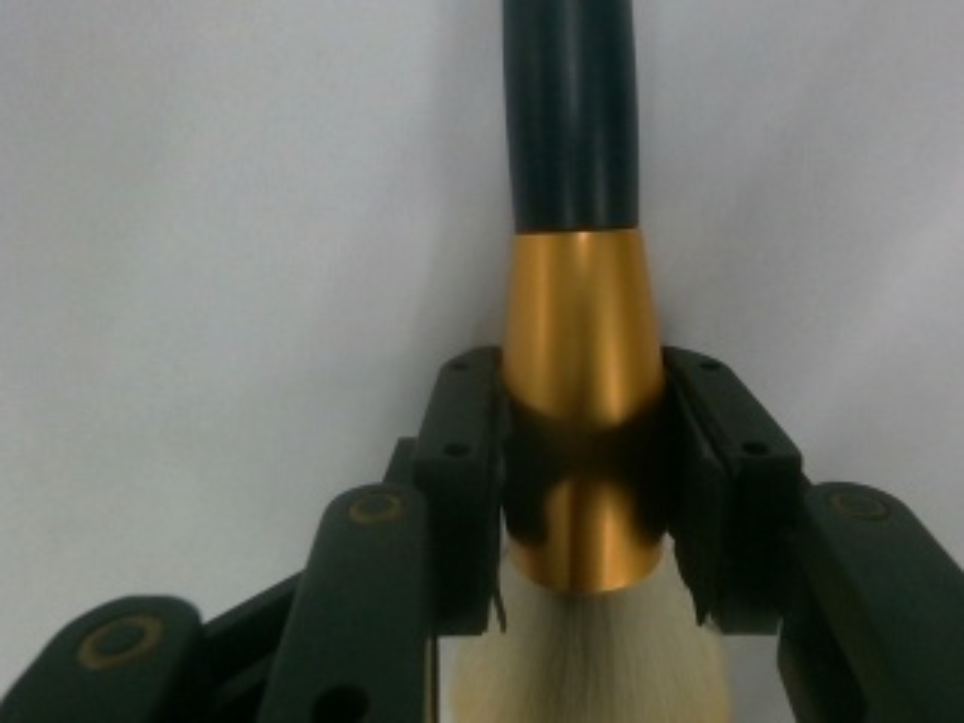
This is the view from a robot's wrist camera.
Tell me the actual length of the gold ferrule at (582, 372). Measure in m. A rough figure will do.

Approximately 0.04 m.

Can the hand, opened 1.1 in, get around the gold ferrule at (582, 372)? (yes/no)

yes

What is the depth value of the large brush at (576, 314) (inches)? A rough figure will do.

Maybe 3 in.

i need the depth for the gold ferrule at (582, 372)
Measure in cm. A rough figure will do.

Somewhere near 8 cm.

